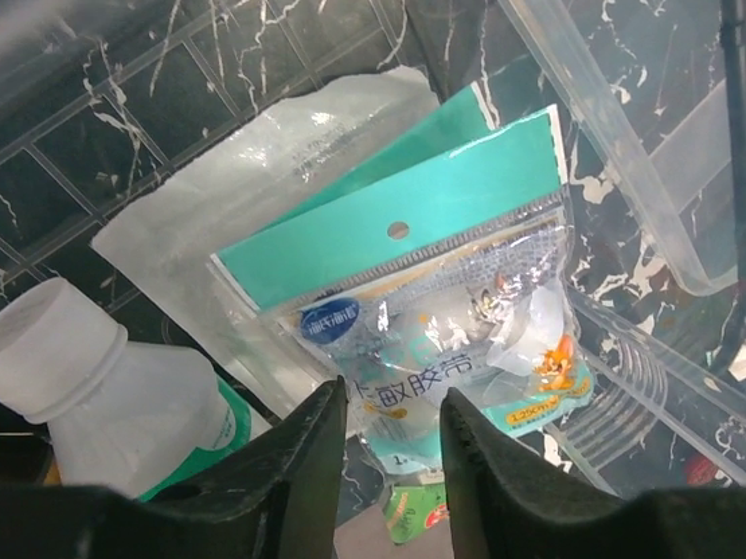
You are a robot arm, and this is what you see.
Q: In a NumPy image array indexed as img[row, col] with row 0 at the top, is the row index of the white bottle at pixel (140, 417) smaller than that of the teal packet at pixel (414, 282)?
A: no
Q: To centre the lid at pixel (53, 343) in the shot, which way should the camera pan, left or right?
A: left
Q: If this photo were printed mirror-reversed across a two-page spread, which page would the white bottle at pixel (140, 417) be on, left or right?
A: right
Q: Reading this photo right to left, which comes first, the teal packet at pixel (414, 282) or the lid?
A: the teal packet
